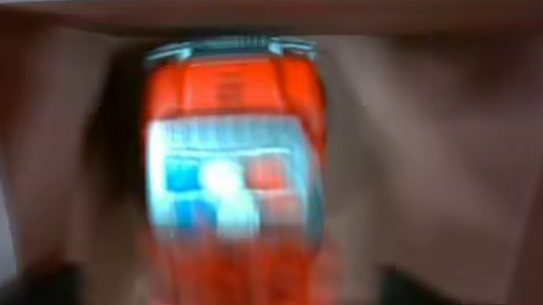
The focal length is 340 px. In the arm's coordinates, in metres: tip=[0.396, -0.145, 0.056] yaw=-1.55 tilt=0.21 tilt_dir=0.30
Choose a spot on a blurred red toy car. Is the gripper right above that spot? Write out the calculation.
Blurred red toy car: pixel (233, 170)
Going straight down, the gripper lands at: (229, 270)
Error right in the picture ≈ 0.002 m
Error up in the picture ≈ 0.030 m
Picture right, in the arm's axes = (cos(yaw), sin(yaw)) = (cos(-1.55), sin(-1.55)) = (0.021, -1.000)
Picture up, in the arm's axes = (-sin(yaw), cos(yaw)) = (1.000, 0.021)
Move = error right × picture right + error up × picture up = 0.002 × (0.021, -1.000) + 0.030 × (1.000, 0.021) = (0.030, -0.001) m
New position = tip + move = (0.396, -0.145) + (0.030, -0.001) = (0.426, -0.146) m
Length of the move = √(0.030² + (-0.001)²) = 0.030 m
Lined up (within 0.02 m)? 0.030 ≥ 0.02, so no
